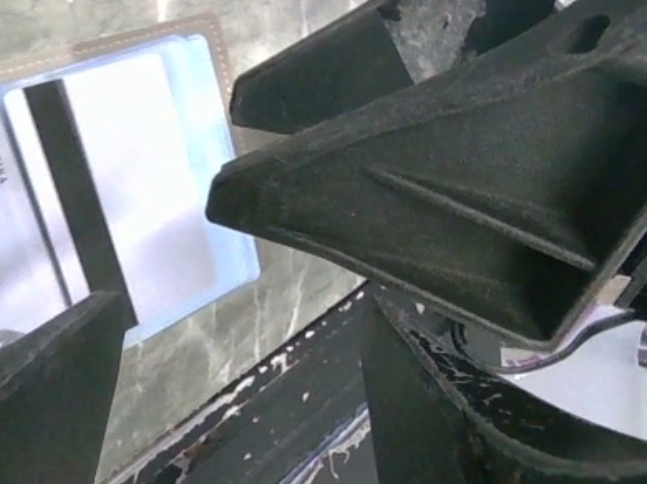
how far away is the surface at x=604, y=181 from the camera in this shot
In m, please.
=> ~0.129 m
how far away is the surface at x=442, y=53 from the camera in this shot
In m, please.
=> ~0.175 m
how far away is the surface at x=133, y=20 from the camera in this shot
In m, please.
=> ~0.220 m
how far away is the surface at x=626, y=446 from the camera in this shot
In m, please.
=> ~0.077 m
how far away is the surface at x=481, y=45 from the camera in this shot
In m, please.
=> ~0.174 m
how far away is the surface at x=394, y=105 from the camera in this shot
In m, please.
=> ~0.126 m
